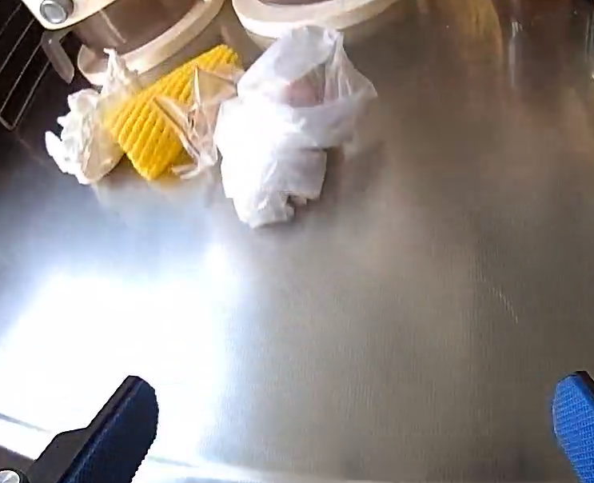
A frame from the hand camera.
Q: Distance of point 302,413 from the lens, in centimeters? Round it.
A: 20 cm
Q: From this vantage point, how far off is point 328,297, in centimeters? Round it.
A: 22 cm
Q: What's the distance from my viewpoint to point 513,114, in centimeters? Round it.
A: 24 cm
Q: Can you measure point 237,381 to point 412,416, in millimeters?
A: 81 mm
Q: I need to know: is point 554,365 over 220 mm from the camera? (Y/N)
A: N
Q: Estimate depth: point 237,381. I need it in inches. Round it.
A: 9 in
